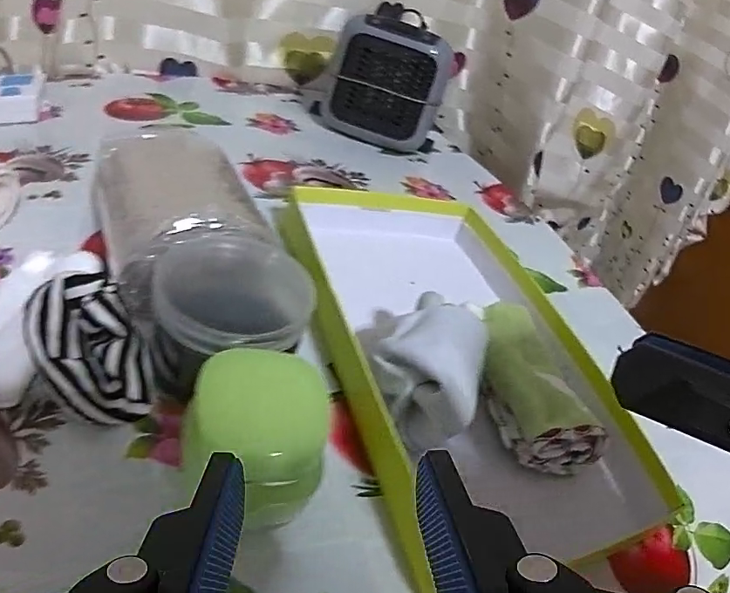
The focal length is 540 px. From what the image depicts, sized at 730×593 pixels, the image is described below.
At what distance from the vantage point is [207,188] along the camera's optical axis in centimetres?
26.5

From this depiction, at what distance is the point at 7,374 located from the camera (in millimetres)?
198

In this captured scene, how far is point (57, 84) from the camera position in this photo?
0.49 m

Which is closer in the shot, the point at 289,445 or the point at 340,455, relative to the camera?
the point at 289,445

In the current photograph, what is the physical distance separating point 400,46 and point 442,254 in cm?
23.1

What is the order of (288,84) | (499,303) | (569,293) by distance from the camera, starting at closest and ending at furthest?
(499,303) → (569,293) → (288,84)

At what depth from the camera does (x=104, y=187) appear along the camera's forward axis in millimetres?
289

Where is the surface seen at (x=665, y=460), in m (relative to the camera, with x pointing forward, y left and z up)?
(0.308, -0.203, -0.105)

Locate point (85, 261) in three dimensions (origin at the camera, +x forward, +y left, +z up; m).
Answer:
(0.259, 0.148, 0.021)

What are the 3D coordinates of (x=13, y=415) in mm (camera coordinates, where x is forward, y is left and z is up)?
(199, 157, -52)

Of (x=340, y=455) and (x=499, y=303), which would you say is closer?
(x=340, y=455)

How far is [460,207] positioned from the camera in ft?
1.37

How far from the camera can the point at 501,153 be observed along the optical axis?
2.355 ft

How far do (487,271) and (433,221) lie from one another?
59mm

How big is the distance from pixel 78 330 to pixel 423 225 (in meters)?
0.28

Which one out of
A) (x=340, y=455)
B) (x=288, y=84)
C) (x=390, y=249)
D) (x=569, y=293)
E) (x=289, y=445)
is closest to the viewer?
(x=289, y=445)

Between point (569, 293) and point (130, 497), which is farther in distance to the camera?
point (569, 293)

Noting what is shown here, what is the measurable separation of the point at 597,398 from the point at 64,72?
0.62 m

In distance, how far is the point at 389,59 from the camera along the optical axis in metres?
0.50

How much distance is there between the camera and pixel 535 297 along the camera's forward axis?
352 millimetres

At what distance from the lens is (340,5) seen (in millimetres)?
580

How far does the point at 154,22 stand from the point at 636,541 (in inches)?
25.04

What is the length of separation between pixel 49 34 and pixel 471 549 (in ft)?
2.08
